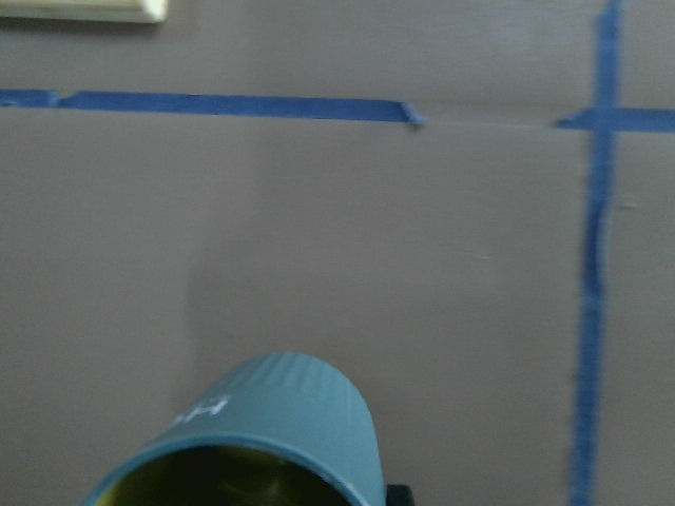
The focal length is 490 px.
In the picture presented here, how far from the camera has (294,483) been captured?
0.678ft

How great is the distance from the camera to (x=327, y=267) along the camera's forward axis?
23.1 centimetres

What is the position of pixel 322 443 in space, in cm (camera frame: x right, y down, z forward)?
(-0.5, 5.2, 13.2)

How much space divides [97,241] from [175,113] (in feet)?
0.256

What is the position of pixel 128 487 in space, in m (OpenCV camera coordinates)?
(-0.062, 0.070, 0.144)

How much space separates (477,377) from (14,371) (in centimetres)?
24.1

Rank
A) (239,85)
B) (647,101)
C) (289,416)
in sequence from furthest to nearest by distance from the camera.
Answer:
(239,85) → (647,101) → (289,416)

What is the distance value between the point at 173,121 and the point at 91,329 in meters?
0.115

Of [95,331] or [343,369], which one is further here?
[95,331]

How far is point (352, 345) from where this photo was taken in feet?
0.749

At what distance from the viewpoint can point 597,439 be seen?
20.9 cm

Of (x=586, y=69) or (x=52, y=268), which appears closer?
(x=586, y=69)

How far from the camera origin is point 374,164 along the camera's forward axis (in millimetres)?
227

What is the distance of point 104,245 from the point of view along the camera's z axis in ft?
0.825

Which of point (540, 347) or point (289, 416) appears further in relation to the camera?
point (540, 347)

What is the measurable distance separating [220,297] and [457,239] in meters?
0.117

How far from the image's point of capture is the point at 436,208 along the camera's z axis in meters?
0.222

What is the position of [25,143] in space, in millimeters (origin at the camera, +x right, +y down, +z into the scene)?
(-167, -58, 260)

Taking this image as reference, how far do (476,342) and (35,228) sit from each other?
9.17 inches

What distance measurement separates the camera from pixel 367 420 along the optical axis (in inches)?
7.45

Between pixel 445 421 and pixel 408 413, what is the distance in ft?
0.055

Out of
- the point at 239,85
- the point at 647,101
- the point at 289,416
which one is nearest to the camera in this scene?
the point at 289,416

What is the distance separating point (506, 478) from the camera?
216mm
